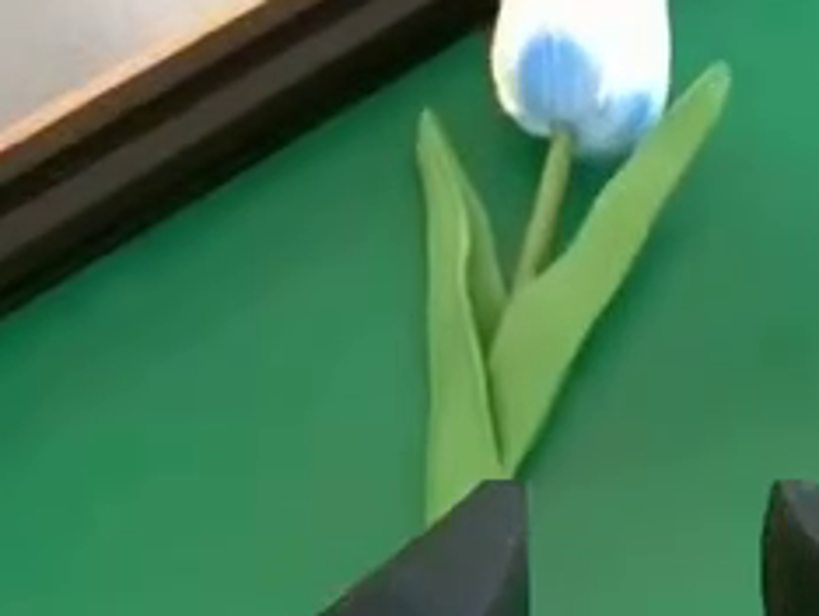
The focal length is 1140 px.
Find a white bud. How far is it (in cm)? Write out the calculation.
Pixel: (582, 36)
Edges: (495, 33), (670, 33)
Apparent size = 670 - 495 = 175 px
Physical size ≈ 3.4 cm
Distance = focal length · physical size / apparent size = 1140 · 3.4 / 175 = 22.1 cm
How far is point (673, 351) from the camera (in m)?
0.221
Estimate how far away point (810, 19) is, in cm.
25.2
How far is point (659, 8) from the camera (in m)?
0.227
